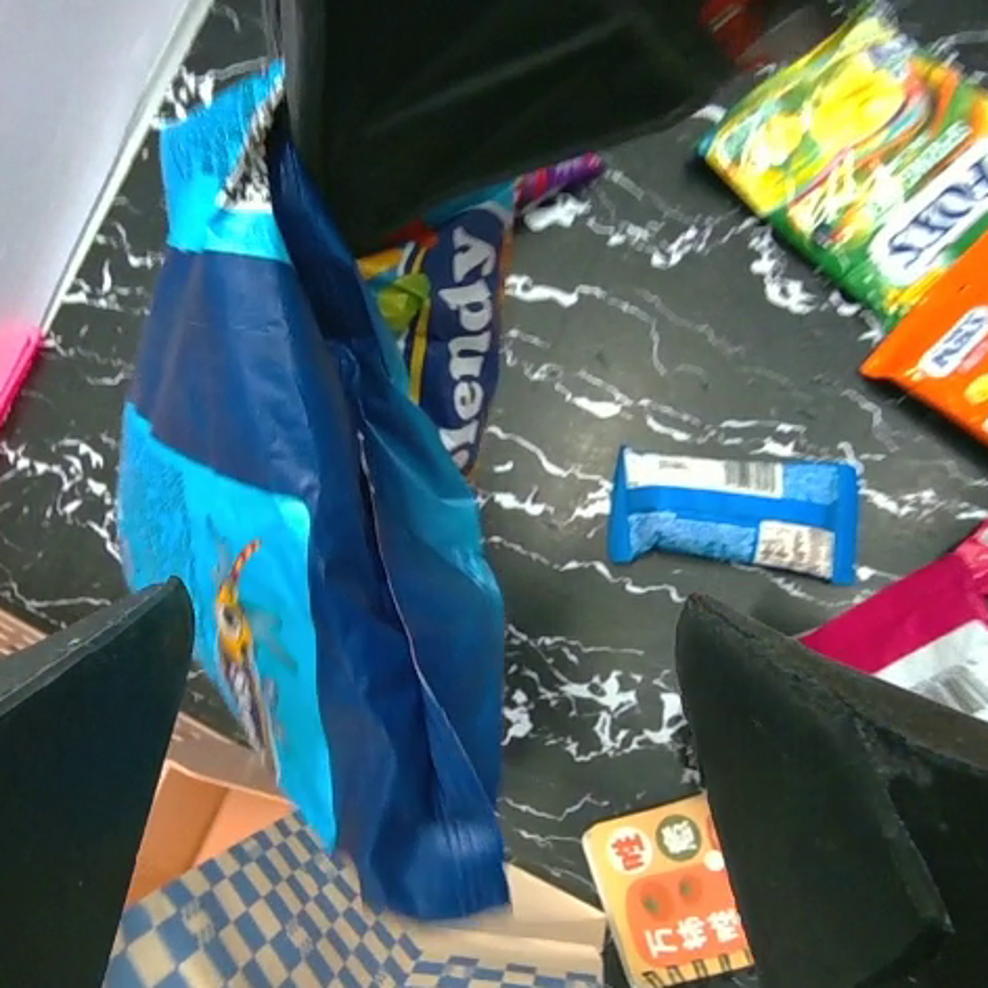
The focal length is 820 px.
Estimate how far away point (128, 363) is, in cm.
53.1
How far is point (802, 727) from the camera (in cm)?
9.7
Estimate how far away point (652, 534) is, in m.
0.432
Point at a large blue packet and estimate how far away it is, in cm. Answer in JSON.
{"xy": [289, 482], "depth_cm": 13.0}
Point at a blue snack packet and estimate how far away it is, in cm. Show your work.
Position in the image: (769, 513)
Edge pixels: (611, 507), (856, 524)
Apparent size = sqrt((856 - 611)^2 + (524 - 507)^2) = 246 px
Physical size: about 12.8 cm
Depth = focal length * physical size / apparent size = 820 * 12.8 / 246 = 42.7 cm
